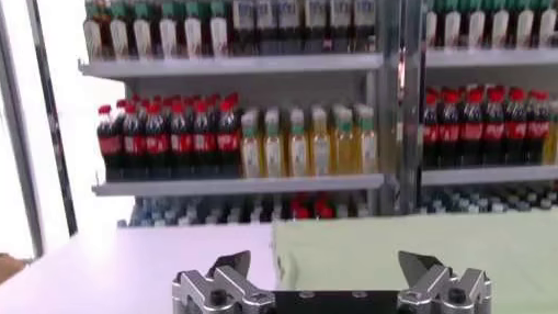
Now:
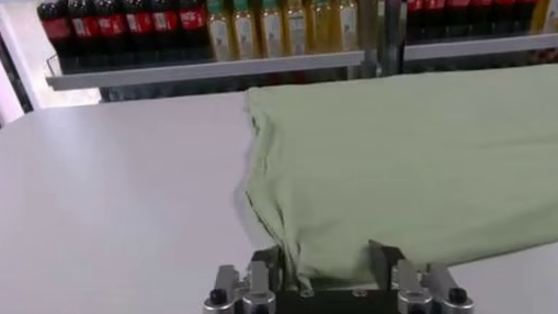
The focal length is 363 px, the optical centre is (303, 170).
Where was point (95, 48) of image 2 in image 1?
[140, 162]
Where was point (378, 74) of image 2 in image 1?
[397, 197]
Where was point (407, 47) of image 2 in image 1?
[424, 173]
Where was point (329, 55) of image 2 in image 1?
[350, 178]
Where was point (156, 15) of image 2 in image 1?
[196, 137]
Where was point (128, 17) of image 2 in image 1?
[172, 137]
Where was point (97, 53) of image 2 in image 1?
[139, 166]
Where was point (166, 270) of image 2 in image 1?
out of view
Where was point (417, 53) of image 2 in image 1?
[434, 178]
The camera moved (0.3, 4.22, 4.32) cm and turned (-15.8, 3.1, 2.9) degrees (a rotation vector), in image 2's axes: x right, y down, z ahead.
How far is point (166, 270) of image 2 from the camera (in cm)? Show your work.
Same point in image 1: out of view, so can't triangulate
Estimated depth ≈ 24.8 cm
